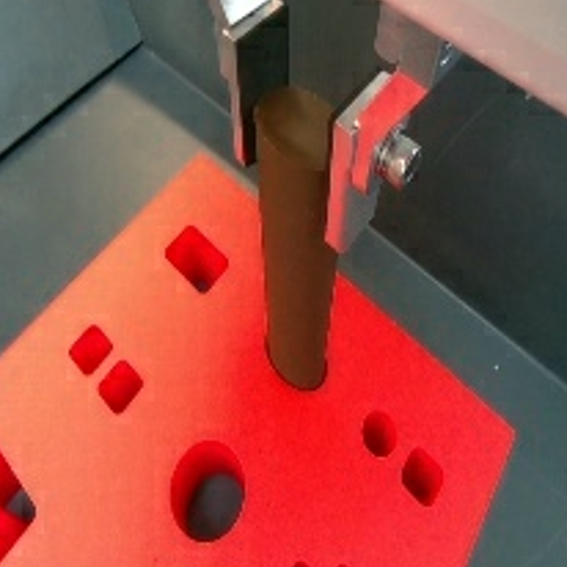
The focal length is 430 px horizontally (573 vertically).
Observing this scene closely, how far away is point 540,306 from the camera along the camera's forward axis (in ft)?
0.910

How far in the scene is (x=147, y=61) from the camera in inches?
15.52

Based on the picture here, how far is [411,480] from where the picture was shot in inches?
9.27

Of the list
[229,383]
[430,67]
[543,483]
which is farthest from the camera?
[543,483]

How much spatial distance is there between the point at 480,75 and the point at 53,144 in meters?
0.320

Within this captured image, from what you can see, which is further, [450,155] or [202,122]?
[202,122]

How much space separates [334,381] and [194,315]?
82 millimetres

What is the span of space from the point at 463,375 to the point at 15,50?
392 millimetres

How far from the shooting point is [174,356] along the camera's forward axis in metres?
0.230

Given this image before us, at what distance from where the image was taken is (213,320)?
240 mm

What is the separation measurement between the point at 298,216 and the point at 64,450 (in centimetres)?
15.0

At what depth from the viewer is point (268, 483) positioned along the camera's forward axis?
0.681ft

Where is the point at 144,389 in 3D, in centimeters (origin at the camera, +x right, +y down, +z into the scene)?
(-7.2, 4.1, 22.2)

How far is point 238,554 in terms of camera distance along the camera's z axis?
195mm

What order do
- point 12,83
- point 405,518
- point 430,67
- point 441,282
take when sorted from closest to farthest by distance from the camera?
point 430,67, point 405,518, point 441,282, point 12,83

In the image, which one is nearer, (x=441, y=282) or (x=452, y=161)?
(x=452, y=161)

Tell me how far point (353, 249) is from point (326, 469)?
0.147m

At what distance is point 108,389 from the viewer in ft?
0.748

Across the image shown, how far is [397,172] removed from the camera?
0.112 meters

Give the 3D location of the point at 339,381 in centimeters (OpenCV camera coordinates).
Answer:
(3.0, 3.9, 23.1)

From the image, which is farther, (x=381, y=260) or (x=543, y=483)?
(x=381, y=260)

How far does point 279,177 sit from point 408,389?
13.5cm

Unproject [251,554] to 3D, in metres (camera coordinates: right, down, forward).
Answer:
(-0.014, 0.092, 0.195)
